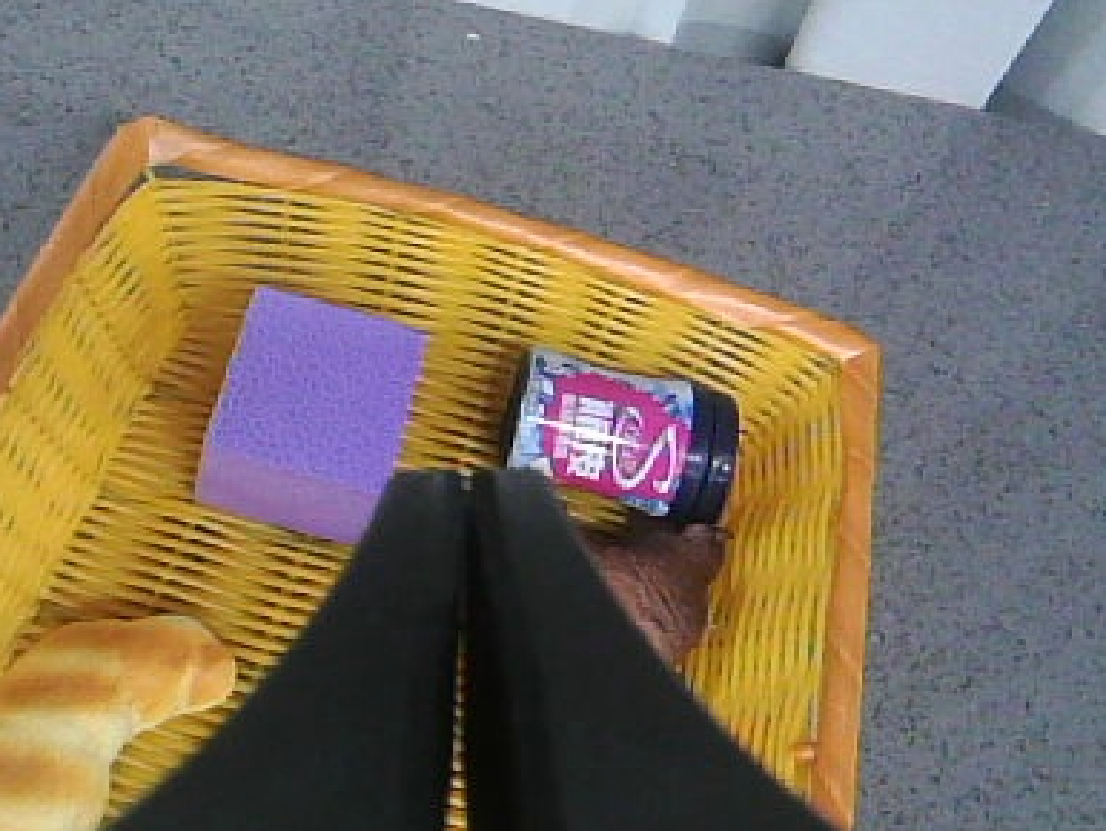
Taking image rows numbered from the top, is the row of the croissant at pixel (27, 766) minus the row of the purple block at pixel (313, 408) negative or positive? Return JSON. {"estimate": "positive"}
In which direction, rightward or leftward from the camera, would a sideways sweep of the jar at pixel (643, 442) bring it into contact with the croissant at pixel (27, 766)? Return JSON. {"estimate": "leftward"}
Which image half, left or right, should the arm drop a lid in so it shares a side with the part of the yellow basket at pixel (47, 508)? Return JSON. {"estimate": "left"}
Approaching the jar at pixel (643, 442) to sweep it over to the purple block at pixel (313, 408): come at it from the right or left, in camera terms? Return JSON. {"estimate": "right"}
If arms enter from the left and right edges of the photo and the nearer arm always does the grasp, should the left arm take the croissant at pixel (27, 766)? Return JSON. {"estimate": "yes"}
